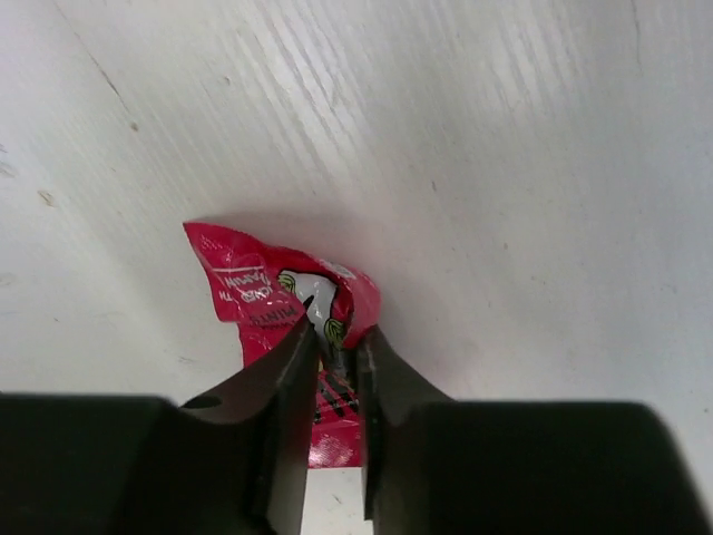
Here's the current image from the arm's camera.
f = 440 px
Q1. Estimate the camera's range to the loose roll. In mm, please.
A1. Not in the image.

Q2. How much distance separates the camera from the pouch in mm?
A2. 136

